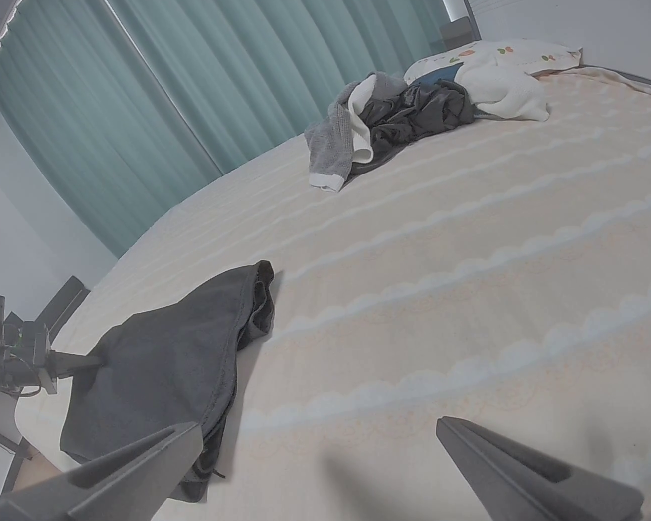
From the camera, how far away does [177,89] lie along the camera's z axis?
54.91 inches

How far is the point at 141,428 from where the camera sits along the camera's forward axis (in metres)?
0.149

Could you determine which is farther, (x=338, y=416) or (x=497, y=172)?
(x=497, y=172)

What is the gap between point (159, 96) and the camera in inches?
55.46

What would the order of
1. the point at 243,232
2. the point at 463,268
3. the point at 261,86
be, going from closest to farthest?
the point at 463,268 → the point at 243,232 → the point at 261,86

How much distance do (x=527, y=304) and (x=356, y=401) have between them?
0.121 m

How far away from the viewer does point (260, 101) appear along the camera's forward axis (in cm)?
147.7

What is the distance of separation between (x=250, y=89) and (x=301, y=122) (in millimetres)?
375

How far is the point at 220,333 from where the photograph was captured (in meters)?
0.210

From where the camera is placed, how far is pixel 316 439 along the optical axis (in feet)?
0.408

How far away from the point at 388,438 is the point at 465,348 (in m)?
0.066

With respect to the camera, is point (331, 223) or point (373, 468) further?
point (331, 223)

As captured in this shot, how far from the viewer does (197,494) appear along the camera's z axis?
4.47 inches

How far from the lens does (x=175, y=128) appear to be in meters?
1.557

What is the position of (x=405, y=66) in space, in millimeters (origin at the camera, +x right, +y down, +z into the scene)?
(471, -1147, 1318)

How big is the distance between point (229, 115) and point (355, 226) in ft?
5.462

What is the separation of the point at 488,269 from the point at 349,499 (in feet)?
0.552

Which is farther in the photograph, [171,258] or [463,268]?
[171,258]

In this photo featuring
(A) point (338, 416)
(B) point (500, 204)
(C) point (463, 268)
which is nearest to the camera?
(A) point (338, 416)

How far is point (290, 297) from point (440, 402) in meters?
0.162

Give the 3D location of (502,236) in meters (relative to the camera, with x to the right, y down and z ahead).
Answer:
(0.141, -0.023, 0.186)

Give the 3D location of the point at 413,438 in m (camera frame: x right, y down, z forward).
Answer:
(0.045, 0.086, 0.106)

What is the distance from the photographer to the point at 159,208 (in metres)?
1.945
